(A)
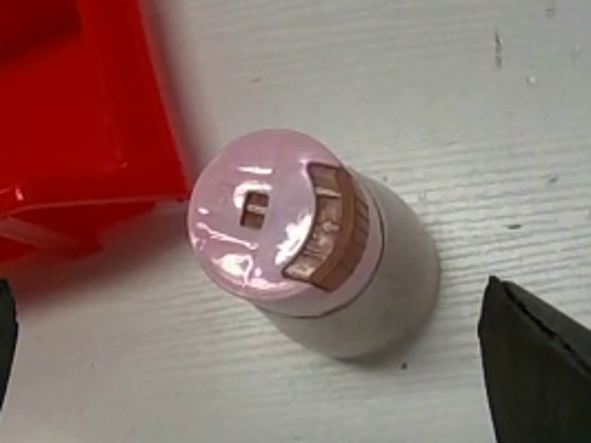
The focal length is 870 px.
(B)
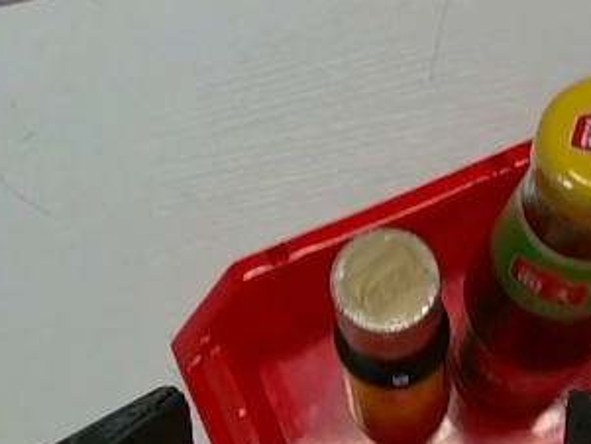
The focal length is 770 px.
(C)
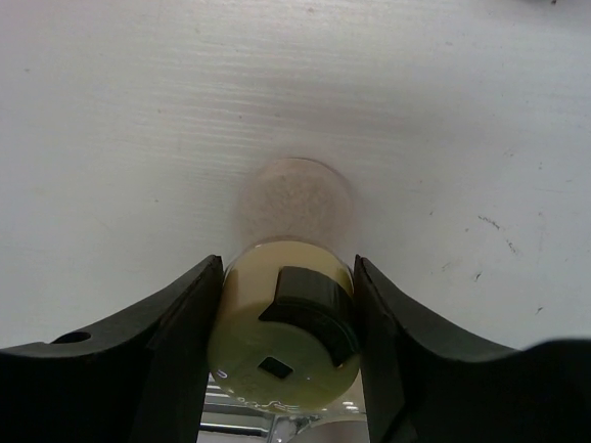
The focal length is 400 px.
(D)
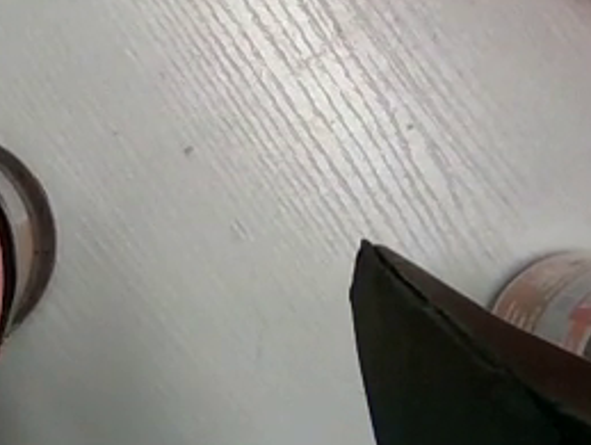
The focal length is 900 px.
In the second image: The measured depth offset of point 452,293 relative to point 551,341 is 0.113 metres.
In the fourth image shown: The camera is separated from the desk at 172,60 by 0.281 metres.
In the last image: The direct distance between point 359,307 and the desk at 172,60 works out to 0.153 metres.
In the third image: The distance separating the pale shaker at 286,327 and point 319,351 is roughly 0.012 metres.
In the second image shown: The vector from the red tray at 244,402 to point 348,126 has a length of 0.155 metres.
